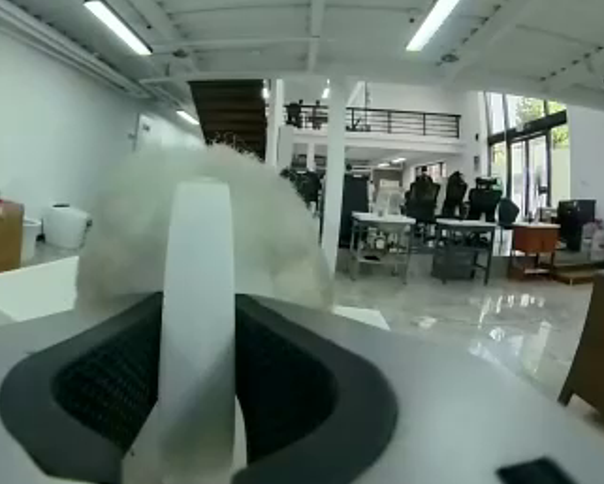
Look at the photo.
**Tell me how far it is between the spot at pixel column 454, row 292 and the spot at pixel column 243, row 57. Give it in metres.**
About 4.13 m.

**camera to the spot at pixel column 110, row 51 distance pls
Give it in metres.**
2.85 m from the camera.

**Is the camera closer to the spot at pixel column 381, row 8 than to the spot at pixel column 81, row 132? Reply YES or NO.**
YES

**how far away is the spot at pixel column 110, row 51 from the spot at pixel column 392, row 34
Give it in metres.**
It's about 3.94 m.

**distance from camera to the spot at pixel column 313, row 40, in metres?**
It's roughly 2.71 m from the lens.

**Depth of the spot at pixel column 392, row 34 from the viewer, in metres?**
I'd say 2.93 m.

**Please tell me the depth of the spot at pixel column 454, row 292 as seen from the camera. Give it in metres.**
It's about 3.66 m away.

